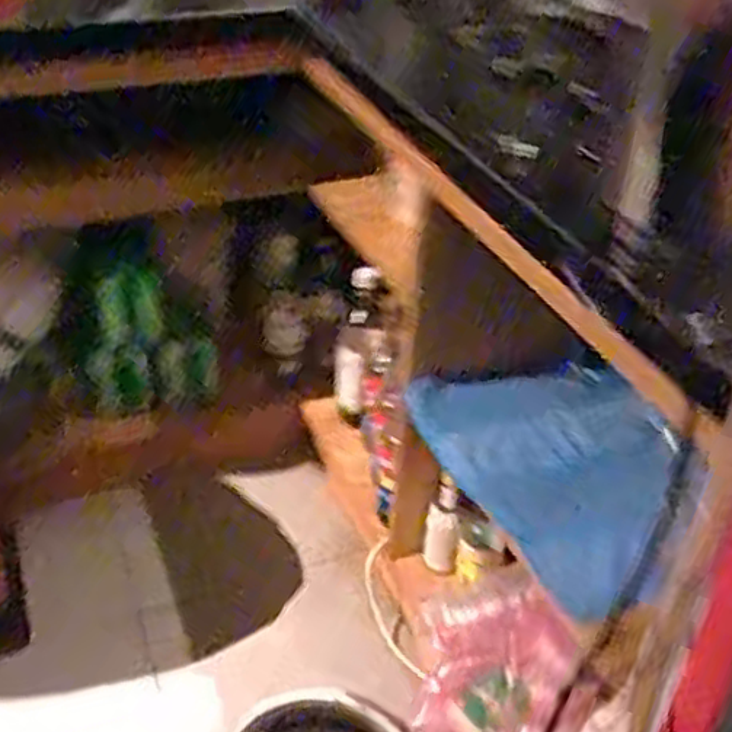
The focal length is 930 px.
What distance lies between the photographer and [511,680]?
3.520 feet

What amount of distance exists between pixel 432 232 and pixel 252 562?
66.7cm

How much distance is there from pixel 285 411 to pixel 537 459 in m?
0.66

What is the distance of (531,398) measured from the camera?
1.10 meters

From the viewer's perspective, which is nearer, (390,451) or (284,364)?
(390,451)

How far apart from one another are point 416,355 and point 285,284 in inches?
11.36

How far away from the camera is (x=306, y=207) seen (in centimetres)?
141.2

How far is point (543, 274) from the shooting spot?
2.541ft

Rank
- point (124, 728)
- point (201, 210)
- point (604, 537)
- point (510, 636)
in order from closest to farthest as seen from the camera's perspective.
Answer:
point (604, 537)
point (510, 636)
point (124, 728)
point (201, 210)

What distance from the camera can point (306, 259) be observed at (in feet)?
4.83

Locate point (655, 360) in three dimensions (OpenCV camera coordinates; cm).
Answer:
(20.8, -0.4, 66.8)

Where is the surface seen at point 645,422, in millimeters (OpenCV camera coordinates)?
(286, 58, 949)

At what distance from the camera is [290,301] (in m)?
1.54

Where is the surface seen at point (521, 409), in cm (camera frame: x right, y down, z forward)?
(18.4, 5.2, 109.8)

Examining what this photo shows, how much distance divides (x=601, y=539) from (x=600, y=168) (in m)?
0.51

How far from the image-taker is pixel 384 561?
54.84 inches

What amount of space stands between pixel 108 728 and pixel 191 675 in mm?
126

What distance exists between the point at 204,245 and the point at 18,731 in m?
0.78

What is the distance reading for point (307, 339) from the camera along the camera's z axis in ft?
5.11

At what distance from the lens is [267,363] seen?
161.8 centimetres

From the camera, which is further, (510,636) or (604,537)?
(510,636)

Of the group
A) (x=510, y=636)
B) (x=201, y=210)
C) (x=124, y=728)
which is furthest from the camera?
(x=201, y=210)

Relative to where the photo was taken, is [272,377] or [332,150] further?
[272,377]
